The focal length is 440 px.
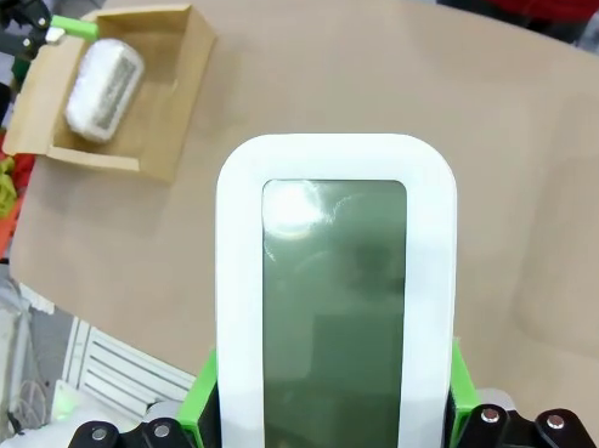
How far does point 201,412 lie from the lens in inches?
4.14

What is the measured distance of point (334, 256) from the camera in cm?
11.0

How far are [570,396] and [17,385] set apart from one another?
6.902ft

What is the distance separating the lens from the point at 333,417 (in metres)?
0.11

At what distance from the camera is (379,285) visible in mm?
108

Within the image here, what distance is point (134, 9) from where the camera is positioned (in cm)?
56.4

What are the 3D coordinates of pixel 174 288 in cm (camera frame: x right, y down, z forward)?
(-17.3, 8.8, 59.0)

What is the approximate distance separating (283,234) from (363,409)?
5.0 centimetres

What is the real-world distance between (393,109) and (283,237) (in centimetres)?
48.5

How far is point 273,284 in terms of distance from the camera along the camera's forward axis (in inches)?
4.38

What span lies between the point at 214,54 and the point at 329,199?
1.930ft

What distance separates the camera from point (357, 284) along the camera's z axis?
10.8 centimetres

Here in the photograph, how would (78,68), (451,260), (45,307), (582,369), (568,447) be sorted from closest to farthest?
1. (568,447)
2. (451,260)
3. (582,369)
4. (78,68)
5. (45,307)

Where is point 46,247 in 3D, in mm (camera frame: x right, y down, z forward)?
(-419, 36, 650)

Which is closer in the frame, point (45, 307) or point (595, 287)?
point (595, 287)

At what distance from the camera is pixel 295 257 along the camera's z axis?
11.1cm

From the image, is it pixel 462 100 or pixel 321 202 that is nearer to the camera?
pixel 321 202

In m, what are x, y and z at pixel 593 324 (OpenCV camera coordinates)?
(0.369, 0.127, 0.461)

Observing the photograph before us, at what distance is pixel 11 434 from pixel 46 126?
6.054ft

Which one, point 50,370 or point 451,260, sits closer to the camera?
point 451,260

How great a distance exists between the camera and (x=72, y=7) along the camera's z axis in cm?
188.3

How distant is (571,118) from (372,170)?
1.753 feet

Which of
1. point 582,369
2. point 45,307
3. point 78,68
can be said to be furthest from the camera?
point 45,307
